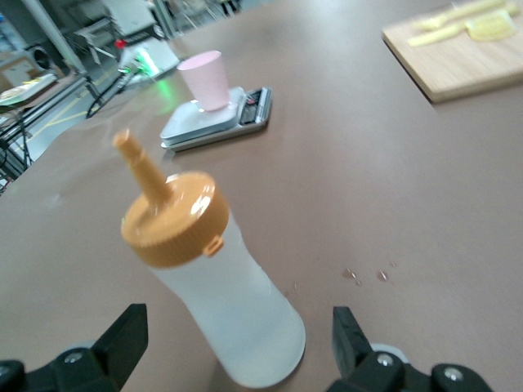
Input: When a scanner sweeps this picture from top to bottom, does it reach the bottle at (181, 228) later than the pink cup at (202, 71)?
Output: Yes.
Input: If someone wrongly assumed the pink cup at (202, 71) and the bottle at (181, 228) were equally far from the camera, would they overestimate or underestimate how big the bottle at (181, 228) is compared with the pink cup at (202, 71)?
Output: Overestimate.
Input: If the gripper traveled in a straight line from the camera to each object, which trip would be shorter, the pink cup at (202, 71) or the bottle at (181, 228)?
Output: The bottle.
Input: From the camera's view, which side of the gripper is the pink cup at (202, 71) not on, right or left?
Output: Right.
